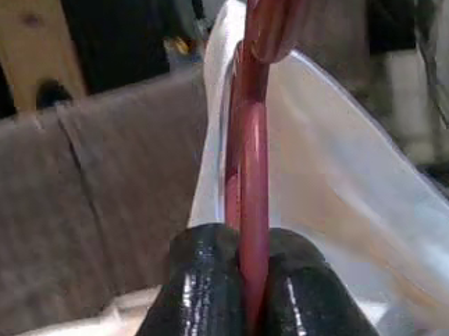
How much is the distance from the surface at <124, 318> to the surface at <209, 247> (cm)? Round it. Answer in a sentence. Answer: Taking depth into account, the surface at <124, 318> and the surface at <209, 247> are 28 cm apart.
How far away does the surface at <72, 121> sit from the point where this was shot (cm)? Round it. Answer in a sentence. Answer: Looking through the camera, the surface at <72, 121> is about 58 cm away.
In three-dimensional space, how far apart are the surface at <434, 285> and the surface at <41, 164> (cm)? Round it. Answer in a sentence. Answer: The 3D distance between the surface at <434, 285> and the surface at <41, 164> comes to 43 cm.
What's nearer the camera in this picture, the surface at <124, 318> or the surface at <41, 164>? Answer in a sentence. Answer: Depth-wise, of the surface at <124, 318> and the surface at <41, 164>, the nearer is the surface at <124, 318>.
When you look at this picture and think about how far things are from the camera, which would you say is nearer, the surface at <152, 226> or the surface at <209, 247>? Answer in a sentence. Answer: Of the surface at <152, 226> and the surface at <209, 247>, nearest the camera position is the surface at <209, 247>.
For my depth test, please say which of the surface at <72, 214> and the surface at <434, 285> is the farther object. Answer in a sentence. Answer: When the surface at <72, 214> and the surface at <434, 285> are compared by camera distance, the farther is the surface at <72, 214>.
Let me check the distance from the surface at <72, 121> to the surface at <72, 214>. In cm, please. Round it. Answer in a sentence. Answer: From the surface at <72, 121> to the surface at <72, 214> it is 10 cm.
